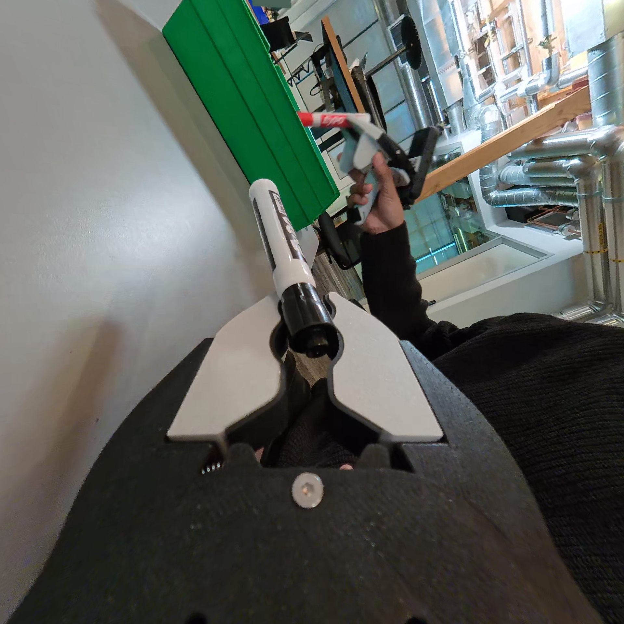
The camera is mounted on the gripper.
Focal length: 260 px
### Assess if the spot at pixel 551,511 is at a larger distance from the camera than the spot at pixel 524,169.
no

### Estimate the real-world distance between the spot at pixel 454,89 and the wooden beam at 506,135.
2.7 m

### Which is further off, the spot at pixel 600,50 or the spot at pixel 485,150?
the spot at pixel 485,150

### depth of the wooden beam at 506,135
2.4 m

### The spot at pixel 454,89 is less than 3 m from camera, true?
no

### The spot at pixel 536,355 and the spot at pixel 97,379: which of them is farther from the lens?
the spot at pixel 536,355

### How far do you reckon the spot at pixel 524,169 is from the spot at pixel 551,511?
3.6 m

